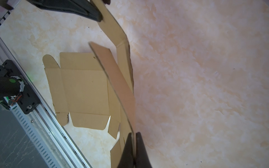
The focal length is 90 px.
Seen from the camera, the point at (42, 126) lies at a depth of 34.4 cm.
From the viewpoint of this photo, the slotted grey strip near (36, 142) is 34.6 cm away.
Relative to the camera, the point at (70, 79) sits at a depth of 31.1 cm.
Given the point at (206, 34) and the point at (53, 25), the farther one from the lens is the point at (53, 25).
